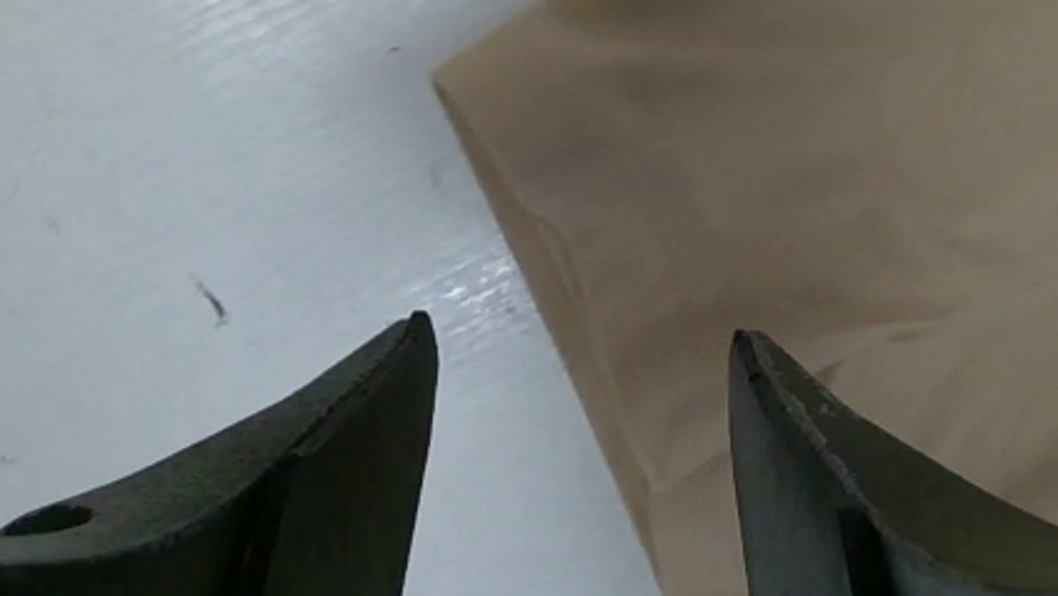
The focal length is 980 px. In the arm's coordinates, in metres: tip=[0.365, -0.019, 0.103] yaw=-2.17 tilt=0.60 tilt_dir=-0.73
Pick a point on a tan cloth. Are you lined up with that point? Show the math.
Tan cloth: at (1036, 126)
Where the gripper would land if lowered straight down: (563, 195)
Offset right in the picture ≈ 0.120 m
Offset up in the picture ≈ 0.016 m
Picture right, in the arm's axes = (cos(yaw), sin(yaw)) = (cos(-2.17), sin(-2.17)) = (-0.564, -0.826)
Picture up, in the arm's axes = (-sin(yaw), cos(yaw)) = (0.826, -0.564)
Move = offset right × picture right + offset up × picture up = 0.120 × (-0.564, -0.826) + 0.016 × (0.826, -0.564) = (-0.054, -0.108) m
New position = tip + move = (0.365, -0.019) + (-0.054, -0.108) = (0.311, -0.127) m
Length of the move = √((-0.054)² + (-0.108)²) = 0.121 m
Lined up (within 0.02 m)? 0.121 ≥ 0.02, so no
